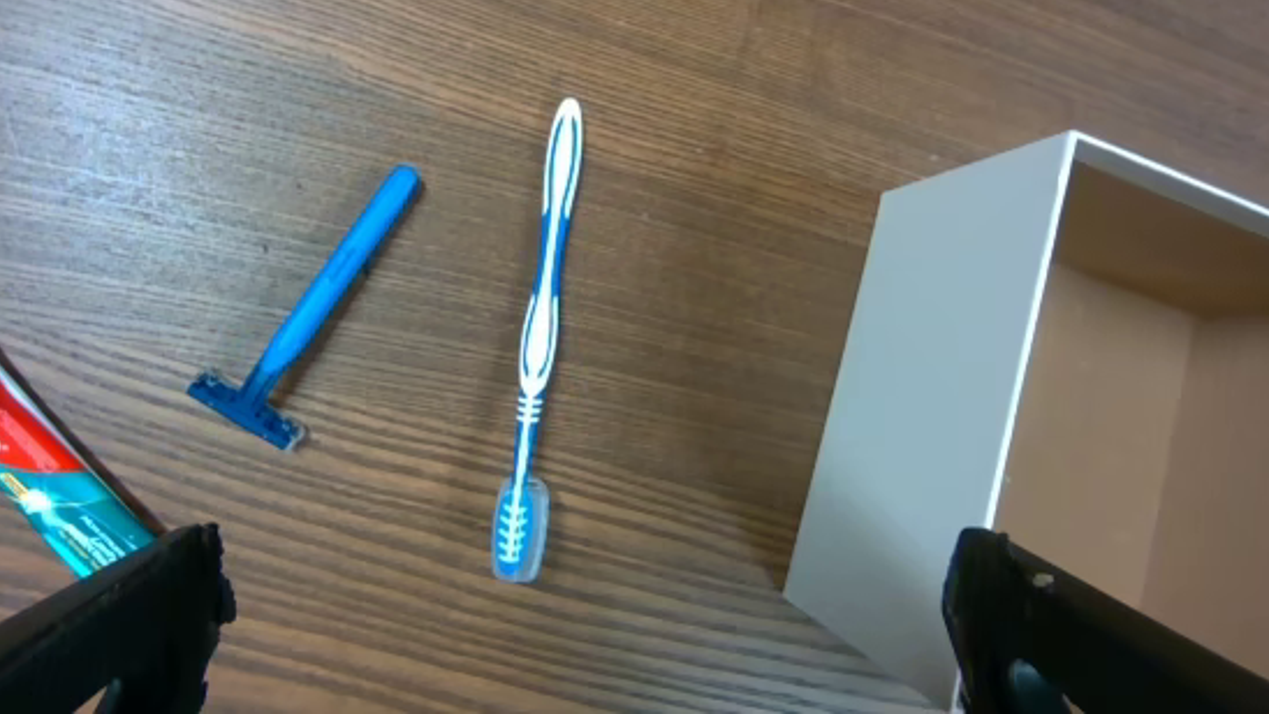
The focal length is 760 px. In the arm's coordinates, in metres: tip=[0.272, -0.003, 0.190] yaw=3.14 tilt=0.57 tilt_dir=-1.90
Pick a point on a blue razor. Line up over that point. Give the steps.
Blue razor: at (241, 404)
Going straight down, the gripper lands at: (479, 425)
Error right in the image ≈ -0.084 m
Error up in the image ≈ 0.010 m
Image right, in the arm's axes = (cos(yaw), sin(yaw)) = (cos(3.14), sin(3.14)) = (-1.000, 0.002)
Image up, in the arm's axes = (-sin(yaw), cos(yaw)) = (-0.002, -1.000)
Move = error right · image right + error up · image up = -0.084 · (-1.000, 0.002) + 0.010 · (-0.002, -1.000) = (0.084, -0.010) m
Goal = tip + move = (0.272, -0.003) + (0.084, -0.010) = (0.356, -0.013) m
Distance to move = √(0.084² + (-0.010)²) = 0.085 m
Lined up before the move (within 0.02 m)? 0.085 ≥ 0.02, so no
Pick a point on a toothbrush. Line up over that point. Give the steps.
Toothbrush: at (519, 536)
Going straight down, the gripper lands at: (479, 425)
Error right in the image ≈ 0.014 m
Error up in the image ≈ -0.038 m
Image right, in the arm's axes = (cos(yaw), sin(yaw)) = (cos(3.14), sin(3.14)) = (-1.000, 0.002)
Image up, in the arm's axes = (-sin(yaw), cos(yaw)) = (-0.002, -1.000)
Move = error right · image right + error up · image up = 0.014 · (-1.000, 0.002) + (-0.038) · (-0.002, -1.000) = (-0.014, 0.038) m
Goal = tip + move = (0.272, -0.003) + (-0.014, 0.038) = (0.258, 0.035) m
Distance to move = √((-0.014)² + 0.038²) = 0.040 m
Lined up before the move (within 0.02 m)? 0.040 ≥ 0.02, so no
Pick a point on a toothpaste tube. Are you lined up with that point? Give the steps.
Toothpaste tube: at (82, 518)
Going straight down, the gripper lands at: (479, 425)
Error right in the image ≈ -0.133 m
Error up in the image ≈ -0.028 m
Image right, in the arm's axes = (cos(yaw), sin(yaw)) = (cos(3.14), sin(3.14)) = (-1.000, 0.002)
Image up, in the arm's axes = (-sin(yaw), cos(yaw)) = (-0.002, -1.000)
Move = error right · image right + error up · image up = -0.133 · (-1.000, 0.002) + (-0.028) · (-0.002, -1.000) = (0.133, 0.028) m
Goal = tip + move = (0.272, -0.003) + (0.133, 0.028) = (0.405, 0.025) m
Distance to move = √(0.133² + 0.028²) = 0.136 m
Lined up (within 0.02 m)? 0.136 ≥ 0.02, so no
